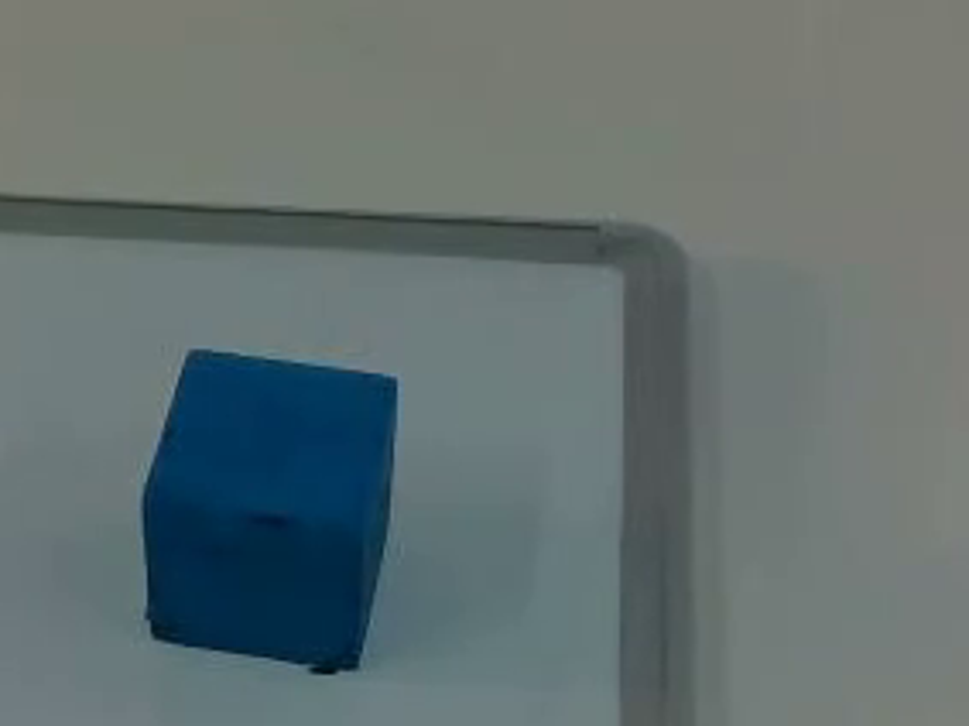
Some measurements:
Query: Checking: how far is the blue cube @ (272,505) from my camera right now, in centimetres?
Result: 44.6 centimetres
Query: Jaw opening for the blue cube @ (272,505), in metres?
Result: 0.054 metres
